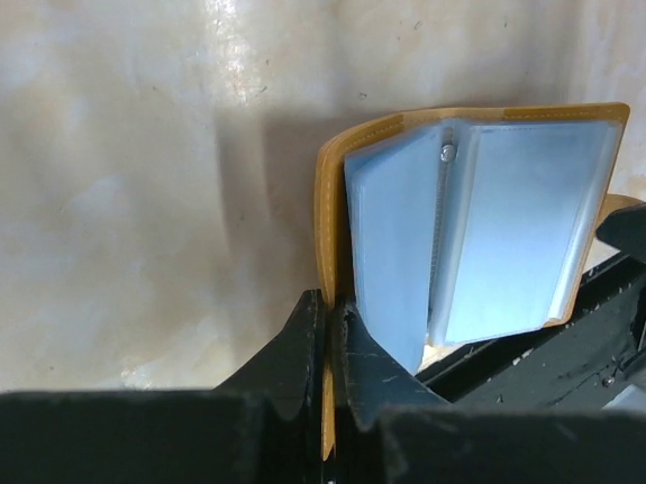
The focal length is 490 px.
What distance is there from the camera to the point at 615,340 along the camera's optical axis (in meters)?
0.336

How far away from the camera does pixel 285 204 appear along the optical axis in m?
0.152

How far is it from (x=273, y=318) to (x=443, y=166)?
0.258 feet

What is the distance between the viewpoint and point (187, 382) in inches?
6.23

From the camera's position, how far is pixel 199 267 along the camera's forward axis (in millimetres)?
144

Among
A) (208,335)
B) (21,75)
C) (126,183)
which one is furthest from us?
(208,335)

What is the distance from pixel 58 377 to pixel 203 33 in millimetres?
101

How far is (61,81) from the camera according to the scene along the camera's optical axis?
10.8cm

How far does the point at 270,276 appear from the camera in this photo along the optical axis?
0.160m

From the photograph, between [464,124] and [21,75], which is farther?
[464,124]

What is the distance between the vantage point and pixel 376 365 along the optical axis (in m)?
0.089

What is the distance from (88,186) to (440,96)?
0.382 feet

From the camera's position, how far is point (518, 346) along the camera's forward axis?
27.7 centimetres

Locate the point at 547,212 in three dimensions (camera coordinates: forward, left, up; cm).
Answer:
(18.1, -8.4, 1.1)

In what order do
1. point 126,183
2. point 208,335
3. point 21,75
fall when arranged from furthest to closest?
point 208,335 → point 126,183 → point 21,75

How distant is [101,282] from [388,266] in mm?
81

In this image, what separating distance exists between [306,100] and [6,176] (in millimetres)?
79

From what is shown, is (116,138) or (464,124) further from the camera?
(464,124)

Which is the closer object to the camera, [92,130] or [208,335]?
[92,130]

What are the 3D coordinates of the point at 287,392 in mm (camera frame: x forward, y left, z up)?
(76, 6, -24)

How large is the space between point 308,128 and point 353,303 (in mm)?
54

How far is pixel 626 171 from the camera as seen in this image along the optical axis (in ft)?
0.846

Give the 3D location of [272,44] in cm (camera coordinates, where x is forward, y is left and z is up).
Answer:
(13.0, 1.4, 5.3)
